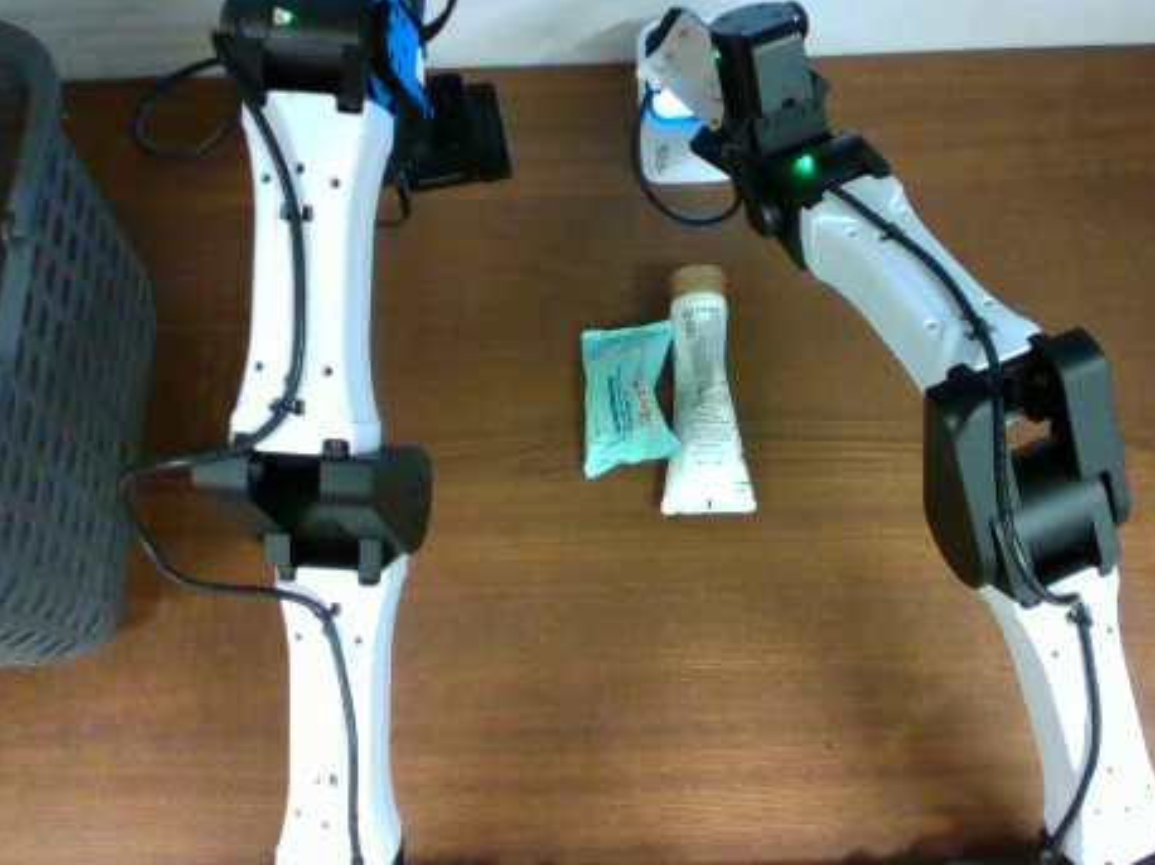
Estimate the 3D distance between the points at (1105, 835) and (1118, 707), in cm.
8.0
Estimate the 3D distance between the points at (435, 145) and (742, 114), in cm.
20.4
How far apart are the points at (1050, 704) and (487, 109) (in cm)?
51.0
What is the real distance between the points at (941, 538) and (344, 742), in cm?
35.9
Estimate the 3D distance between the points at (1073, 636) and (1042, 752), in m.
0.102
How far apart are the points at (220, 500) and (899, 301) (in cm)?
37.2
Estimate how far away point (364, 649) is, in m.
0.652
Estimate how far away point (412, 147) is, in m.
0.703
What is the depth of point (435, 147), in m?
0.742
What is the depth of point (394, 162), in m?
0.710
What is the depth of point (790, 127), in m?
0.758
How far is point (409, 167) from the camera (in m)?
0.729
